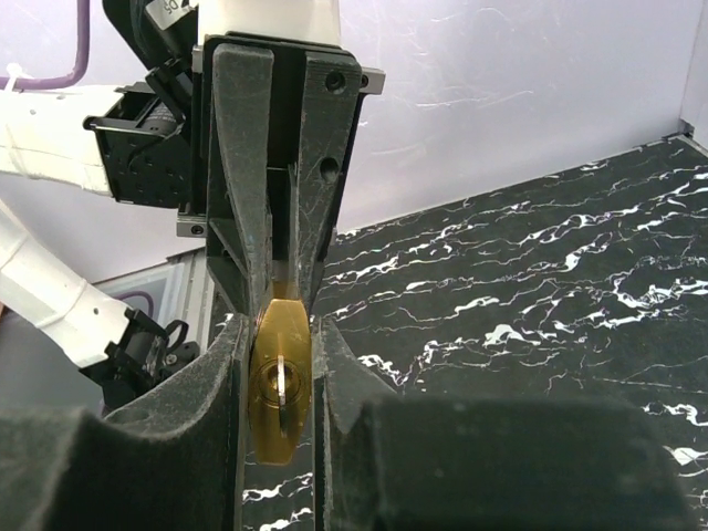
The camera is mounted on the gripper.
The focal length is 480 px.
Note to self: check how much farther the spot at pixel x=666, y=197 is from the camera than the spot at pixel x=207, y=403. [mm] No need to be exact. 565
i need the depth for the spot at pixel x=195, y=482
[mm] No need to be exact. 70
In this photo, does the spot at pixel x=563, y=459 lie less than 50 millimetres from the point the shot was taken from? yes
